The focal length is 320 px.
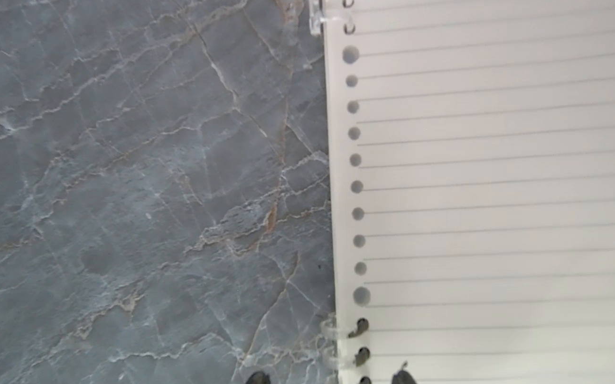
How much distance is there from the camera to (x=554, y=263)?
0.105 m

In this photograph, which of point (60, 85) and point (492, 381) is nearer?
point (492, 381)

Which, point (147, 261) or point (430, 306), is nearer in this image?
point (430, 306)

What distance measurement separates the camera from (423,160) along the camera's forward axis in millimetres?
116

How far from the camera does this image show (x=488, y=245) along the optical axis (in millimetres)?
110

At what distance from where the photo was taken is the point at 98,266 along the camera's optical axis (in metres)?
0.142

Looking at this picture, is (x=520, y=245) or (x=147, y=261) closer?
(x=520, y=245)

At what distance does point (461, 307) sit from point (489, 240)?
2.5 centimetres

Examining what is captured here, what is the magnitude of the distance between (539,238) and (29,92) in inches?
8.65

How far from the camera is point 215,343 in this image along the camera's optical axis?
0.429 ft

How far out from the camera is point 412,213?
0.379 ft

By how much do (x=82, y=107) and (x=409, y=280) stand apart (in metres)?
0.155

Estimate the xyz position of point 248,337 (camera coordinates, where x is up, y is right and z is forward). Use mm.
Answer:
(-55, -23, 129)

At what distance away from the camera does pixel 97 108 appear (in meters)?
0.148

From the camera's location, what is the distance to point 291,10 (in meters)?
0.136

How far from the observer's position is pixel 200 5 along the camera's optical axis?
143 mm

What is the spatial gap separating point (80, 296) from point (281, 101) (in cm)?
11.6

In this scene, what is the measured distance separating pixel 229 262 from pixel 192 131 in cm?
5.4

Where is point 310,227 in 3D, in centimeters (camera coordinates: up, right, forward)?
(-1.4, 0.2, 12.8)

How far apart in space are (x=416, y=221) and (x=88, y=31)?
161mm

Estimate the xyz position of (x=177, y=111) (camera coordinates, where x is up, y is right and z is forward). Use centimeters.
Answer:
(3.1, -5.5, 14.1)
